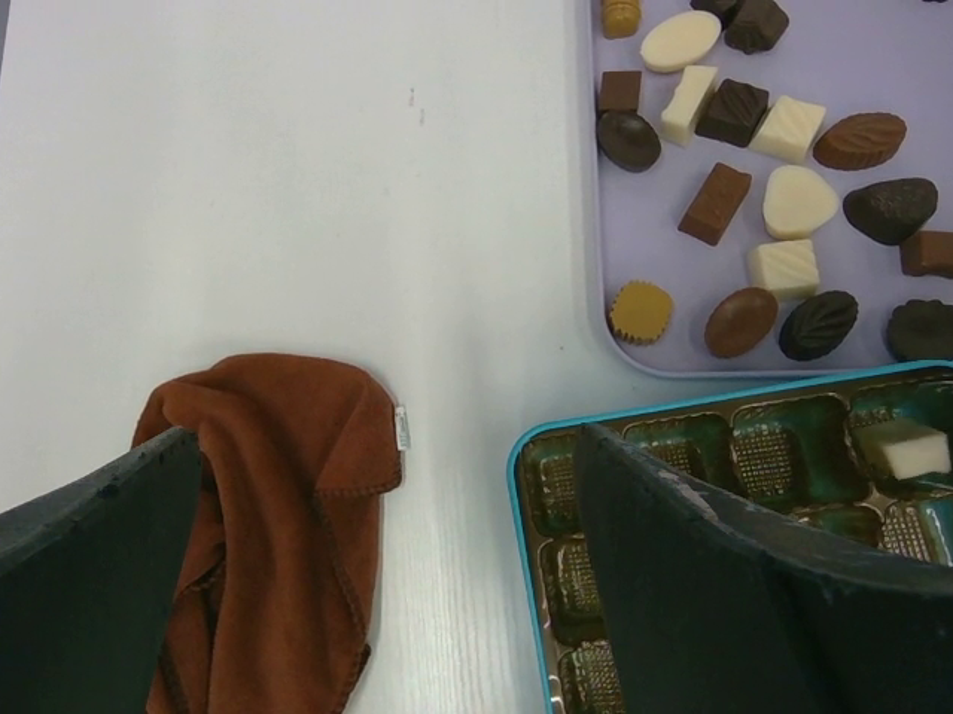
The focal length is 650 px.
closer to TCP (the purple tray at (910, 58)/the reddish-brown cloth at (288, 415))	the reddish-brown cloth
